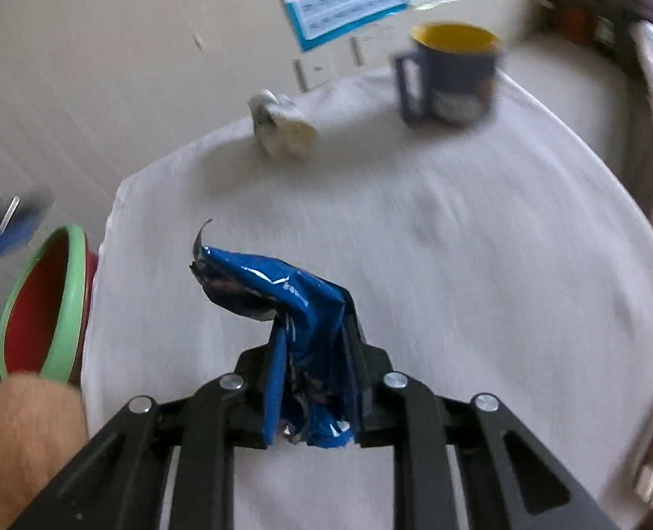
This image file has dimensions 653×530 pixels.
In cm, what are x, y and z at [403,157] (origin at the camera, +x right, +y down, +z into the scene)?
(6.6, -9.1, 24.2)

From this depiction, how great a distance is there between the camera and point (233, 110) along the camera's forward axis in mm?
528

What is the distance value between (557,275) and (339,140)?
221 millimetres

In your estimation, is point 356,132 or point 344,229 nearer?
point 344,229

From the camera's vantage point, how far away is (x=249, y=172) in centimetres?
27.7

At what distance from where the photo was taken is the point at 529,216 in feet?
0.619

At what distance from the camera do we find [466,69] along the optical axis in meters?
0.193

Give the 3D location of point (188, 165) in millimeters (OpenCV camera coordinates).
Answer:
(-160, -114, 312)

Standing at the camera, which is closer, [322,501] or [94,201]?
[322,501]

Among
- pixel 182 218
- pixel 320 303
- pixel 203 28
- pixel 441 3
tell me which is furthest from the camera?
pixel 441 3

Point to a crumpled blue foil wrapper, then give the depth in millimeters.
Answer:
(276, 291), 104 millimeters

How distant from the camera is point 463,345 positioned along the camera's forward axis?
6.39 inches

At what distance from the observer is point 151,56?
35.1cm

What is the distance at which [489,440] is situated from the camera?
55 mm

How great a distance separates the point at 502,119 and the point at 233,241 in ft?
0.927

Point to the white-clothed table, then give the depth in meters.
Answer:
(463, 259), 0.188 meters

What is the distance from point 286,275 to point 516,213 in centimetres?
18.4

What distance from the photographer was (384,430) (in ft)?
0.218

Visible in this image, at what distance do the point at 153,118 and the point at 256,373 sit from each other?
0.535m
